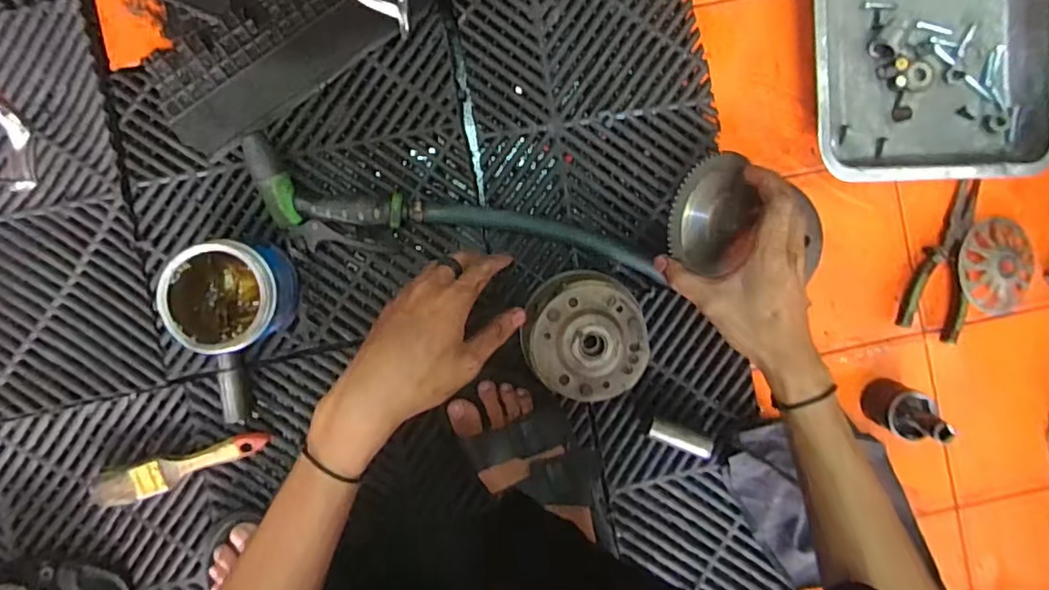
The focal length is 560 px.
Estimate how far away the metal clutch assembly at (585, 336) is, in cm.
57.0
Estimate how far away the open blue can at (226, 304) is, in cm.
54.9
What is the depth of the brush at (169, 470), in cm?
57.8
